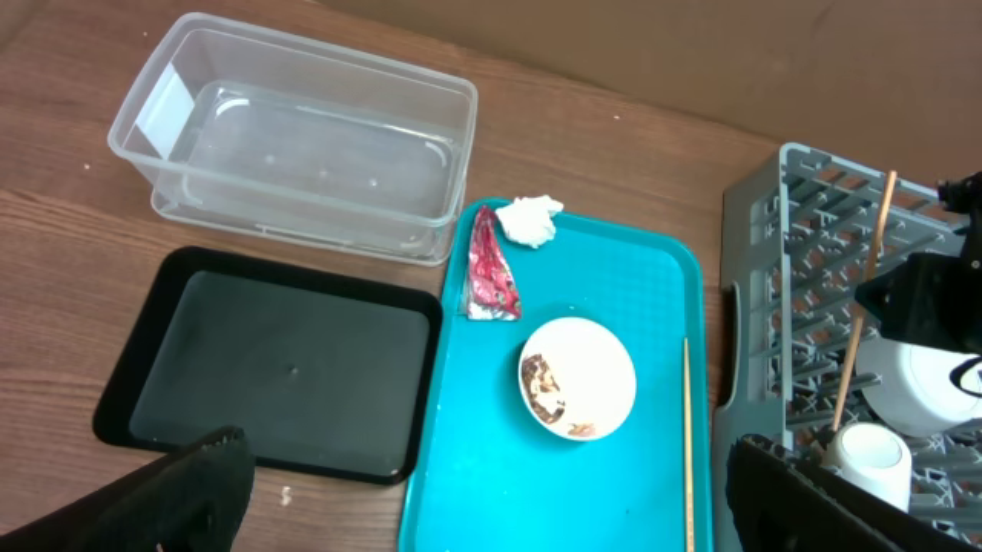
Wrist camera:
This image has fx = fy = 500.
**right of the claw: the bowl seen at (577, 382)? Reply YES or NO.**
YES

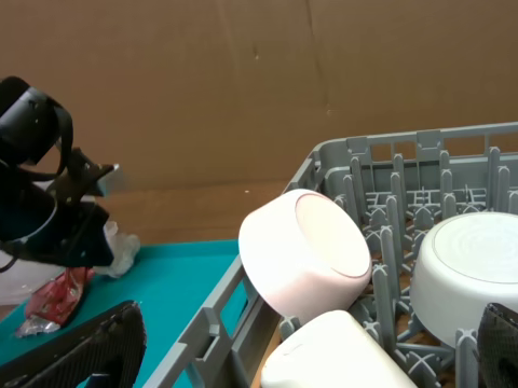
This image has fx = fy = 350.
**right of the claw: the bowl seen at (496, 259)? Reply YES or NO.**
YES

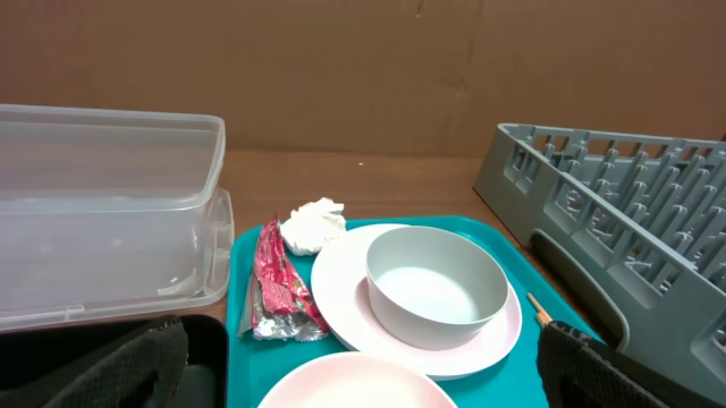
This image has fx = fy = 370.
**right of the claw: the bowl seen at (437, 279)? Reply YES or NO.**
YES

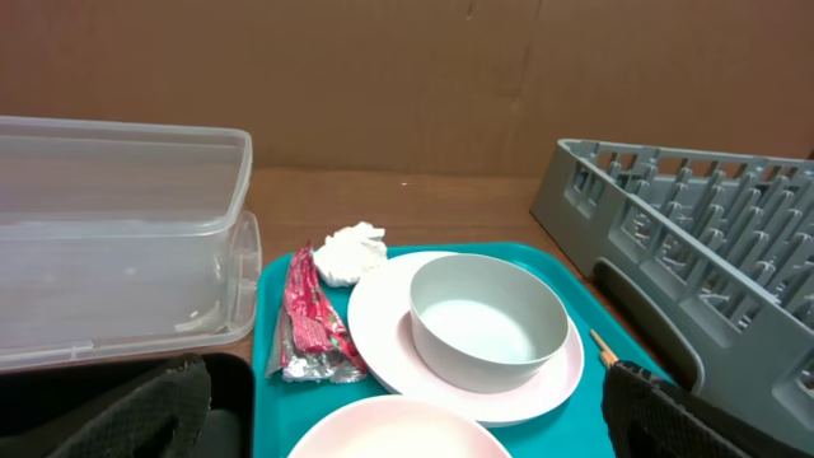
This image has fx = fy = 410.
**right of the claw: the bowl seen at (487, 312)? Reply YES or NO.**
YES

